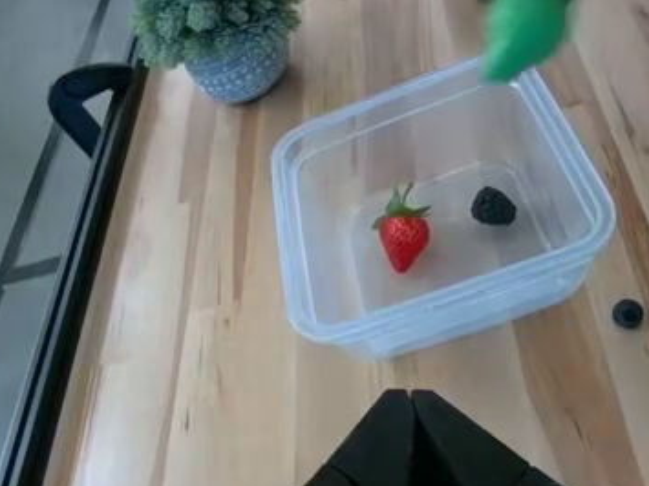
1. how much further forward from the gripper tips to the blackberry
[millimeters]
265
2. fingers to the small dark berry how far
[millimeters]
238
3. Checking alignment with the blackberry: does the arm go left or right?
right
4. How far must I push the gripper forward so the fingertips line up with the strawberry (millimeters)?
259
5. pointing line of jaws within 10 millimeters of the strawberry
no
